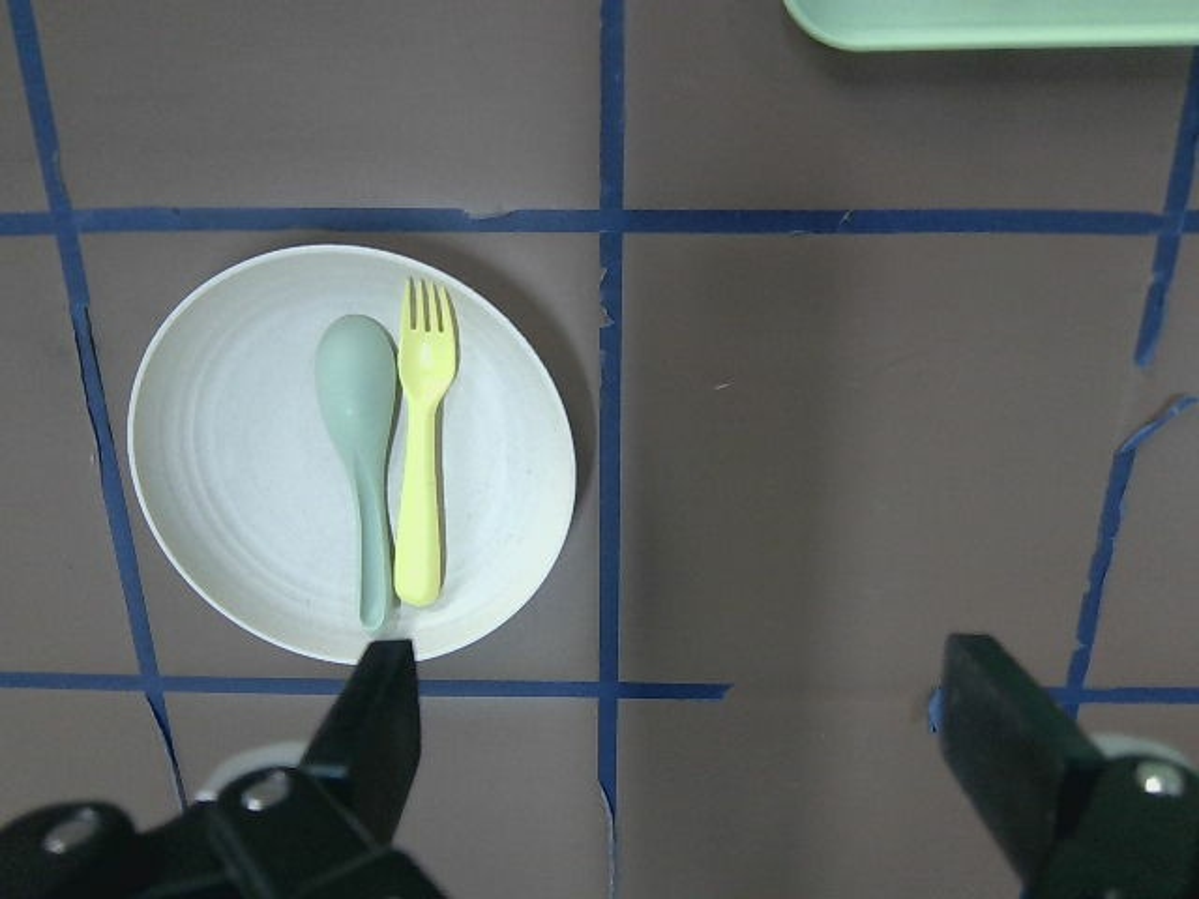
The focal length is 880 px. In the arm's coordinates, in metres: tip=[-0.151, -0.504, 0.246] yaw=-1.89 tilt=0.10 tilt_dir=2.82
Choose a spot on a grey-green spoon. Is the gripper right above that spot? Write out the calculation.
Grey-green spoon: pixel (356, 356)
Spot straight below the gripper: (651, 362)
Gap right in the picture ≈ -0.132 m
Gap up in the picture ≈ 0.006 m
Picture right, in the arm's axes = (cos(yaw), sin(yaw)) = (cos(-1.89), sin(-1.89)) = (-0.314, -0.949)
Picture up, in the arm's axes = (-sin(yaw), cos(yaw)) = (0.949, -0.314)
Move = gap right * picture right + gap up * picture up = -0.132 * (-0.314, -0.949) + 0.006 * (0.949, -0.314) = (0.047, 0.123) m
Goal = tip + move = (-0.151, -0.504) + (0.047, 0.123) = (-0.104, -0.381) m
Distance to move = sqrt(0.047^2 + 0.123^2) = 0.132 m
Lined up (within 0.02 m)? 0.132 >= 0.02, so no
